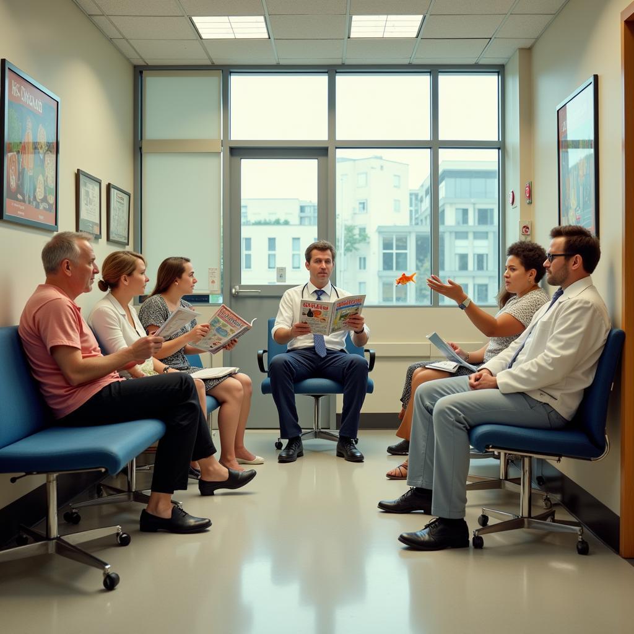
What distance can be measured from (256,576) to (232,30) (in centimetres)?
378

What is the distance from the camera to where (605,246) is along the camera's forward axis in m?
3.04

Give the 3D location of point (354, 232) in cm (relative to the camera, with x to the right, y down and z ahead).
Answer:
(32, -72, 557)

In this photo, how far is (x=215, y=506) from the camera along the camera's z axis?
10.9 ft

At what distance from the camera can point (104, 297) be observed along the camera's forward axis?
3.39m

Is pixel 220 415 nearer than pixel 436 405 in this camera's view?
No

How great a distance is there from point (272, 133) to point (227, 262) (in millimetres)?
1155

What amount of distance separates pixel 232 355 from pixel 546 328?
3231 mm

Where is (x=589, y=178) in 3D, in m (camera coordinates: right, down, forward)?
(1.37, -0.70, 3.30)

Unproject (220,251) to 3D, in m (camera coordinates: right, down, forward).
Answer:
(-0.81, -0.55, 5.52)

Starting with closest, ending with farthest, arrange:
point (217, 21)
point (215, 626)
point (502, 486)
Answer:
point (215, 626), point (502, 486), point (217, 21)

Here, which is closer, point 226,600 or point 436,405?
point 226,600

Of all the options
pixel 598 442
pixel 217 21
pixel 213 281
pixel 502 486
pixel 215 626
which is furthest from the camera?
pixel 213 281

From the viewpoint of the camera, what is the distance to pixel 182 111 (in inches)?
217

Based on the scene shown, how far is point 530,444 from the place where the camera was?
2.65 meters

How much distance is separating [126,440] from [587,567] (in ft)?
6.05

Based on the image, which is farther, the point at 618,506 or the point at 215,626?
the point at 618,506

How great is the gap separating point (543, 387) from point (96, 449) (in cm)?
179

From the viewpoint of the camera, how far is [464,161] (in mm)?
5566

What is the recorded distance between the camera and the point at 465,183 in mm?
5578

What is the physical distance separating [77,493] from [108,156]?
2438mm

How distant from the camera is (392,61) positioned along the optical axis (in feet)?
17.6

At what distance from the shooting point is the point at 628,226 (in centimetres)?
269
